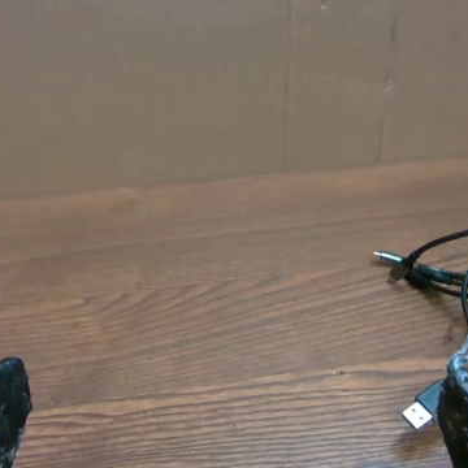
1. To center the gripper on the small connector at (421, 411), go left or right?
Right
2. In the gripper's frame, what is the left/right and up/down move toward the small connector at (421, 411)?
0.106 meters to the right, then 0.126 meters down
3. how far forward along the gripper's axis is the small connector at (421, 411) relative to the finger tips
0.102 meters
